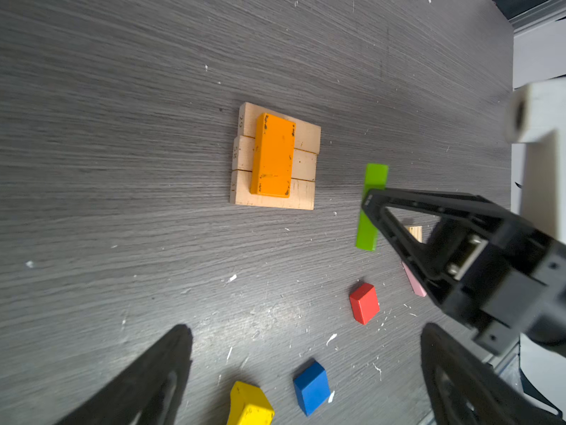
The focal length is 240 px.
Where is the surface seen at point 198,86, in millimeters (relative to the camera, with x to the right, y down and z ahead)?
(-62, -88, 181)

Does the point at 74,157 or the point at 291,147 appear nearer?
the point at 74,157

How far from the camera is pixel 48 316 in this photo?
0.15 m

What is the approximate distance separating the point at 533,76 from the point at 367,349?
0.76 meters

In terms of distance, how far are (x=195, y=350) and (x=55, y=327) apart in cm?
8.3

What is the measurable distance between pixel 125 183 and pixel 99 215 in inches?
0.90

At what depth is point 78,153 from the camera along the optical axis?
5.92 inches

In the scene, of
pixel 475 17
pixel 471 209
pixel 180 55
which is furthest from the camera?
pixel 475 17

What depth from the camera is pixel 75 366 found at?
0.15 metres

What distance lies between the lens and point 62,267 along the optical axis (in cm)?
15.0

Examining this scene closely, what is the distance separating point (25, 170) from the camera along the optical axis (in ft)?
0.46

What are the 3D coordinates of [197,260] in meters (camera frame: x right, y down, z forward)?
(-0.064, 0.033, 0.186)

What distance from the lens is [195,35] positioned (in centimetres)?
17.8

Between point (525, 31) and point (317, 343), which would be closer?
point (317, 343)

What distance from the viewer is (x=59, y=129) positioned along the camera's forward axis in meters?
0.15

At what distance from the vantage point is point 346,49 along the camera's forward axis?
254 mm

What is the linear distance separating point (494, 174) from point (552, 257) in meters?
0.51
